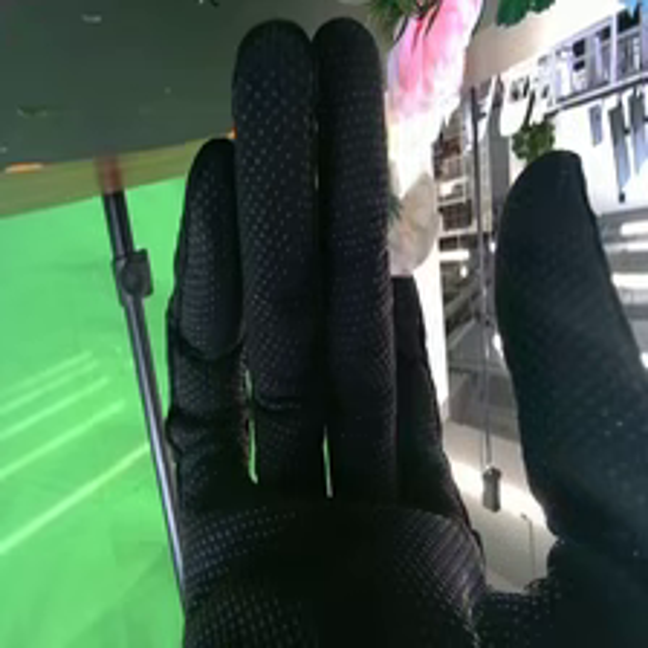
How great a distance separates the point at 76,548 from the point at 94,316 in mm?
426

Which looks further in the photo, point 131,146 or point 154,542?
point 154,542

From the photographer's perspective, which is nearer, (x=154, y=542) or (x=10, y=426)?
(x=10, y=426)

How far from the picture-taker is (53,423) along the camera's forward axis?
97.7cm

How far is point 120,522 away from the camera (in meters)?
1.118

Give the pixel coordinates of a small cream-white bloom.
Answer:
[415,224]

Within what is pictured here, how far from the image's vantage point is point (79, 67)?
0.142 meters

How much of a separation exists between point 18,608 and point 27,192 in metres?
1.124

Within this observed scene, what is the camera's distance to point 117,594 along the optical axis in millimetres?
1129

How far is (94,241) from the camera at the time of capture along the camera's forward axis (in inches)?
39.60

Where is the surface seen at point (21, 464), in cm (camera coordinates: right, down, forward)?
(-88.4, 23.2, 93.8)

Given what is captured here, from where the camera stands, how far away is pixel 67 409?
3.276 ft

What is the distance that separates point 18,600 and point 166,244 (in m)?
0.729

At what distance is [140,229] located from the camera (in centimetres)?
108.9

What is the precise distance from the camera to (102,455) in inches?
42.08

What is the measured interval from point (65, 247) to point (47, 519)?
1.546 feet

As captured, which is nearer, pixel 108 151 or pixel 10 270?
pixel 108 151

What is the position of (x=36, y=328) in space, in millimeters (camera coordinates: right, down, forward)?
(-839, 10, 933)
